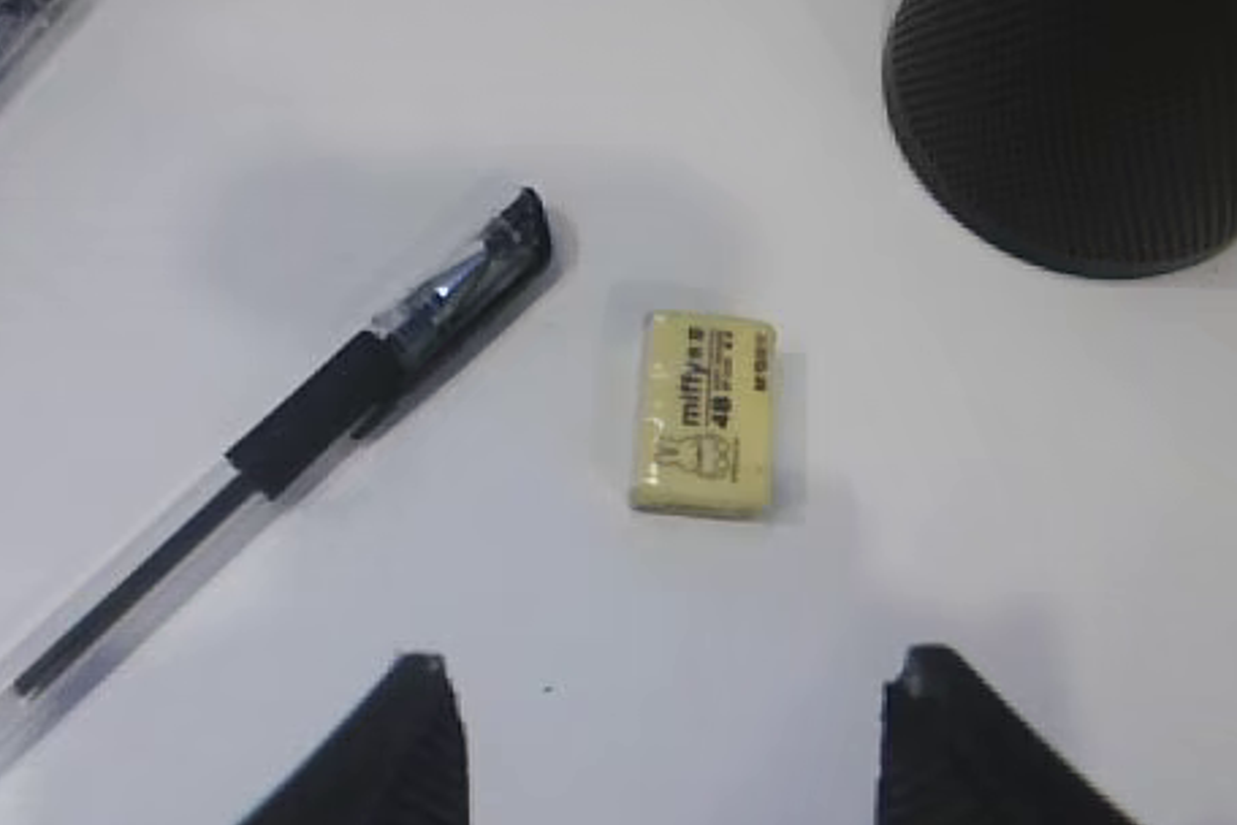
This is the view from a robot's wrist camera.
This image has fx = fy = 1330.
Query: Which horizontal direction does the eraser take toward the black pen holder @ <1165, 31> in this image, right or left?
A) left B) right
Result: B)
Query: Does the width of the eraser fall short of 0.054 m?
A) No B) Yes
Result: B)
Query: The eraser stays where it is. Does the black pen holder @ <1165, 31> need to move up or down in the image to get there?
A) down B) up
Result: A)
